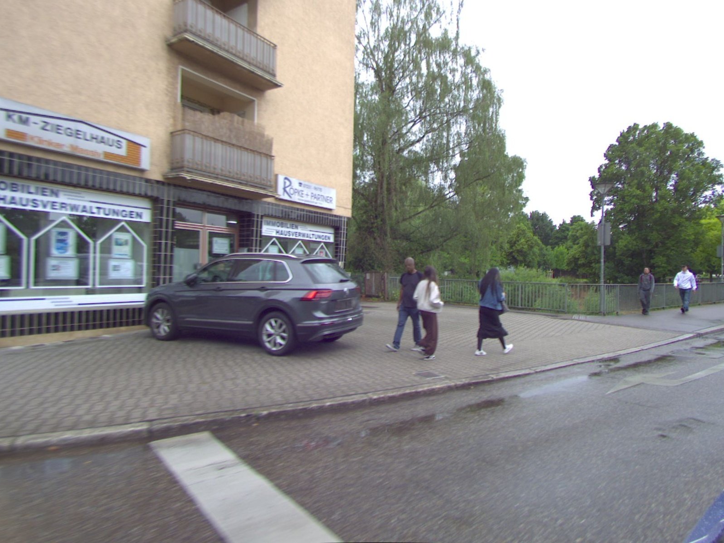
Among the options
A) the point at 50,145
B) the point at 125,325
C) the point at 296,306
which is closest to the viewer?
the point at 296,306

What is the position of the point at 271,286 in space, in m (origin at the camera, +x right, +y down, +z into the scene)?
(-1.48, 0.23, 7.46)

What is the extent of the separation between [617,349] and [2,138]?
11611 millimetres

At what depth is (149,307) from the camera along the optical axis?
875cm

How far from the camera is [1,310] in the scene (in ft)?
26.1

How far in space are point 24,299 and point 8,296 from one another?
41 cm

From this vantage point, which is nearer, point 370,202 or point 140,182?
point 140,182

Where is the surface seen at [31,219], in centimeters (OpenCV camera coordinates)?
(-969, -147, 1357)

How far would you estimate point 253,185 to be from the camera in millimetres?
11421

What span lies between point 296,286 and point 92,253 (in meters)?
4.68

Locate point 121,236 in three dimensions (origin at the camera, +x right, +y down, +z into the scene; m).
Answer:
(-5.03, -0.71, 9.60)

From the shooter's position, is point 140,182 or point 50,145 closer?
point 50,145

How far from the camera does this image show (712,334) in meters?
11.2

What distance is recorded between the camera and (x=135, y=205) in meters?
9.81

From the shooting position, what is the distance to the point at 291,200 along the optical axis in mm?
13201

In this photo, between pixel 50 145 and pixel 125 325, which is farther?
pixel 125 325

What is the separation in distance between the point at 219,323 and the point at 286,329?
138 cm

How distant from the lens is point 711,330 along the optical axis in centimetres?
1156

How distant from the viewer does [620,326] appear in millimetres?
11789

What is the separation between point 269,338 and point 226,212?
18.7 ft

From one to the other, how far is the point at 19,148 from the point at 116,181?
1.65m

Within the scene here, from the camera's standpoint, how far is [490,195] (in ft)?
90.2

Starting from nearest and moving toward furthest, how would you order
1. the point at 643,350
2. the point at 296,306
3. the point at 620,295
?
the point at 296,306 → the point at 643,350 → the point at 620,295
